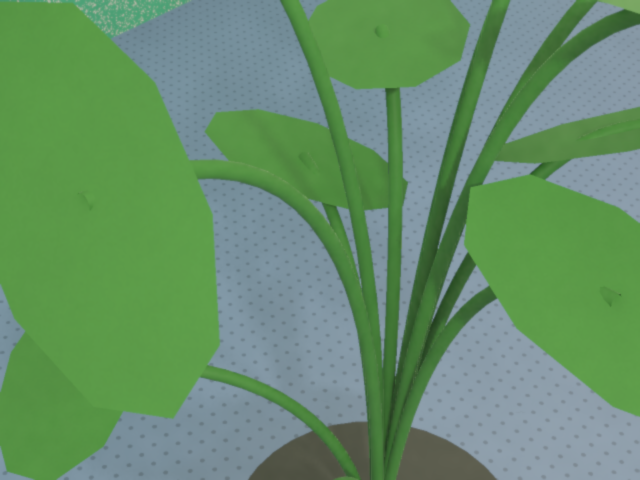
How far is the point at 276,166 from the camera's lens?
340 mm

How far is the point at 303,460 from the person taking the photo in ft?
1.26

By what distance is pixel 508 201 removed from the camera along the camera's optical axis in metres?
0.24

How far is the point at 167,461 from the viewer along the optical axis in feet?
1.63

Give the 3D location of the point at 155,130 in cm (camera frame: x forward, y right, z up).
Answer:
(18.2, -2.9, 1.9)

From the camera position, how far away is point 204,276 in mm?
178

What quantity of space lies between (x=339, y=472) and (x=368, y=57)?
0.562 feet

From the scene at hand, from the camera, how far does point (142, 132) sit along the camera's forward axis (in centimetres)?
18.3

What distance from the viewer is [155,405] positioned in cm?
18.1

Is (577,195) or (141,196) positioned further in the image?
(577,195)

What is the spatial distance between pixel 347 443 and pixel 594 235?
0.18 m

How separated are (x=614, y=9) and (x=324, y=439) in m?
0.67

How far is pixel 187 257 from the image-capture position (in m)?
0.18

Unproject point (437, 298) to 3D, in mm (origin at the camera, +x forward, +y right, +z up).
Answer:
(292, 33, -16)

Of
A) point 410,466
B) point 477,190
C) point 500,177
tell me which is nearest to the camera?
point 477,190

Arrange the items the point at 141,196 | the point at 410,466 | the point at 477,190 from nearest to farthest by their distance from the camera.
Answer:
1. the point at 141,196
2. the point at 477,190
3. the point at 410,466

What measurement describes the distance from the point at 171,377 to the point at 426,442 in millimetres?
229

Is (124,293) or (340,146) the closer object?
(124,293)

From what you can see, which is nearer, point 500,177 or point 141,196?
point 141,196

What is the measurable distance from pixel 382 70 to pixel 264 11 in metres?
0.62

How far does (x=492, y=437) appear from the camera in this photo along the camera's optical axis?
1.690ft

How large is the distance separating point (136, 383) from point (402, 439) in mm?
154

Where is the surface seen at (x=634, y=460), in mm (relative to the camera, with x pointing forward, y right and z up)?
(506, 153, -107)
